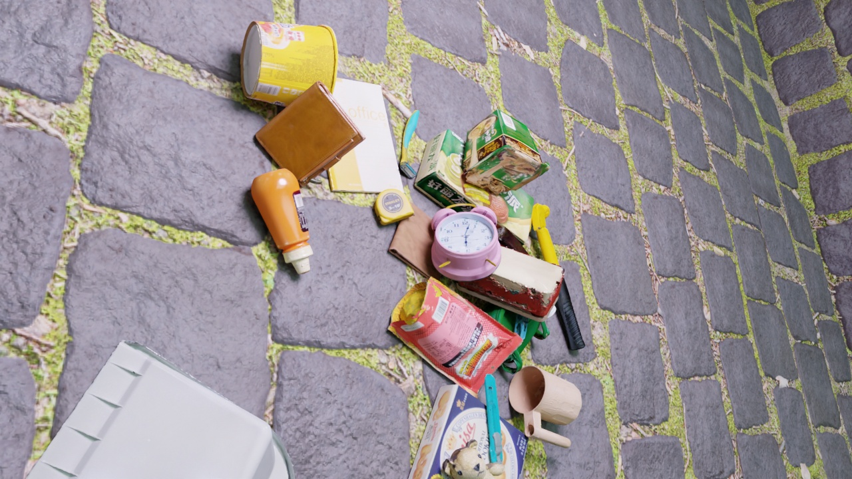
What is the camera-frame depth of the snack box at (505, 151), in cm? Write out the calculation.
Edges: (463, 179), (533, 138)
Real size across the line of sight ≈ 14.3 cm
Size in pixels = √((533 - 463)² + (179 - 138)²) = 81 px
Focal length ≈ 610 px
Distance = focal length × real size / size in pixels = 610 × 14.3 / 81 = 107.7 cm
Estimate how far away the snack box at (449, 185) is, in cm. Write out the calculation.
Edges: (423, 152), (529, 234)
Real size across the line of sight ≈ 24.9 cm
Size in pixels = √((529 - 423)² + (234 - 152)²) = 134 px
Distance = focal length × real size / size in pixels = 610 × 24.9 / 134 = 113.4 cm
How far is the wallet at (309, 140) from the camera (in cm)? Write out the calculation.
Edges: (276, 163), (342, 108)
Real size across the line of sight ≈ 12.6 cm
Size in pixels = √((342 - 276)² + (163 - 108)²) = 86 px
Distance = focal length × real size / size in pixels = 610 × 12.6 / 86 = 89.4 cm
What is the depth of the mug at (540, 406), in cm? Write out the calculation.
Edges: (508, 391), (580, 411)
Real size across the line of sight ≈ 13.0 cm
Size in pixels = √((580 - 508)² + (411 - 391)²) = 75 px
Distance = focal length × real size / size in pixels = 610 × 13.0 / 75 = 105.7 cm
